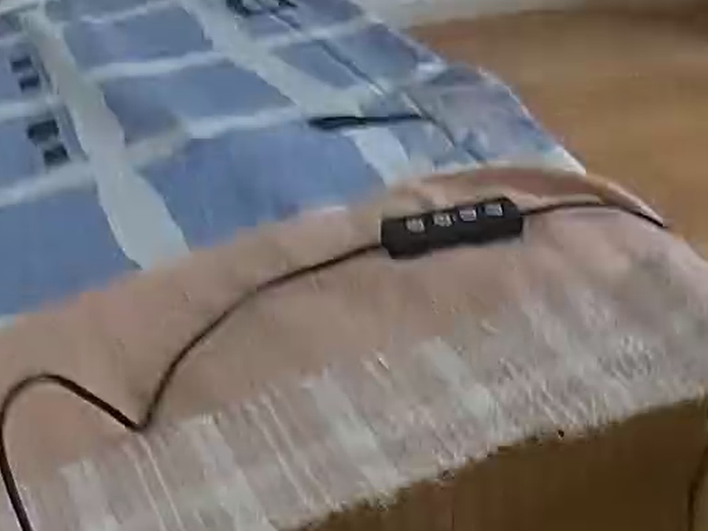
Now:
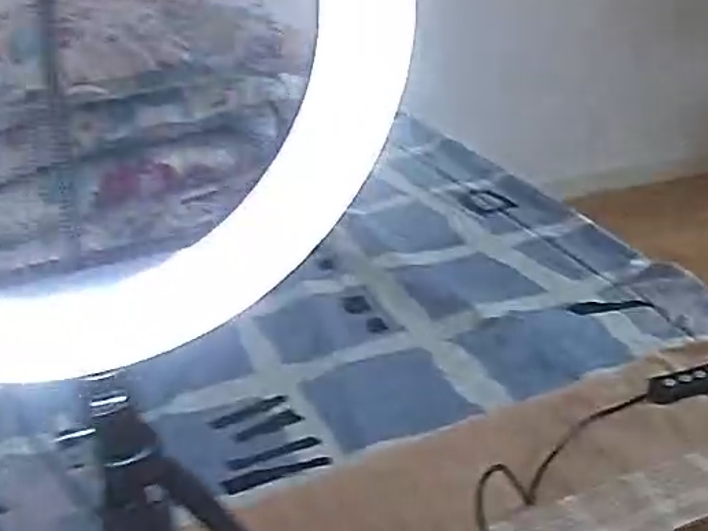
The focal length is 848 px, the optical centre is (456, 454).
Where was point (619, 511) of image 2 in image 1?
[282, 443]
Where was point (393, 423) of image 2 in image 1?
[12, 292]
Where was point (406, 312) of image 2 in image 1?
[98, 135]
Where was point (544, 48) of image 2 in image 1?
out of view
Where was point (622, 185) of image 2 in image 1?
[476, 13]
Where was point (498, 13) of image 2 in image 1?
out of view
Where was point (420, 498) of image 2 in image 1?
out of view
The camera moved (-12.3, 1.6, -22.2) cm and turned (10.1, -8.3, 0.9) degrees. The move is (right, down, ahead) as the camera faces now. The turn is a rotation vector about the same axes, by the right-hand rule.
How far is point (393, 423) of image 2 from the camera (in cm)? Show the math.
Same point in image 1: (12, 292)
Lens distortion: too large to triangulate
Depth by eye ≈ 65.2 cm
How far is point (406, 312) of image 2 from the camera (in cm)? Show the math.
Same point in image 1: (98, 135)
Lens distortion: too large to triangulate
Depth by eye ≈ 79.9 cm
